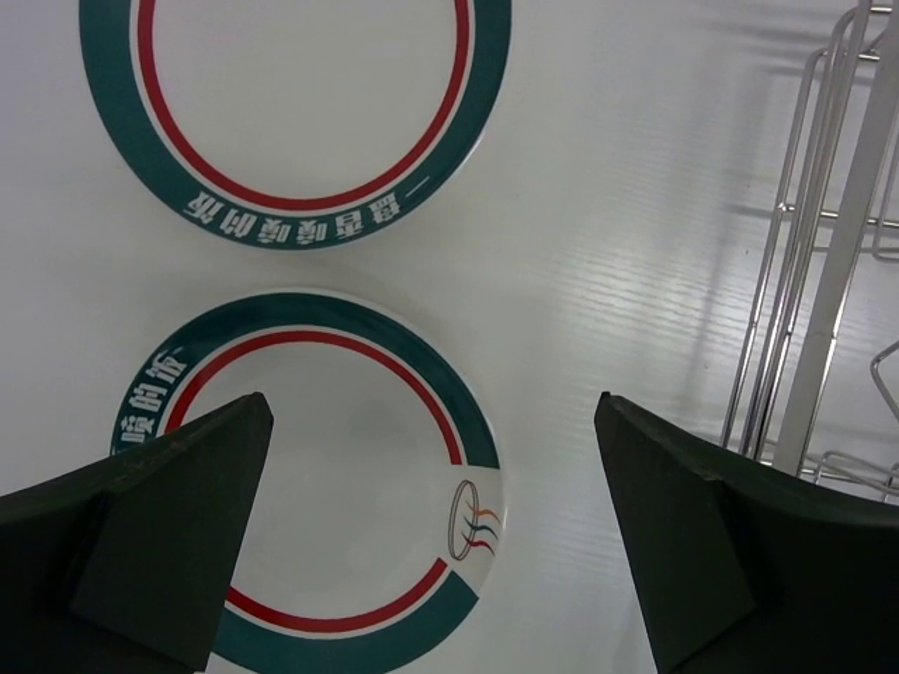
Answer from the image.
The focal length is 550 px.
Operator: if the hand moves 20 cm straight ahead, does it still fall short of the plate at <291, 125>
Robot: no
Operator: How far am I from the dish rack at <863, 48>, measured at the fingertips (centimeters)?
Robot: 25.3 cm
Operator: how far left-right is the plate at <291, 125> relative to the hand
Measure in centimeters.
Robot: left 7.1 cm
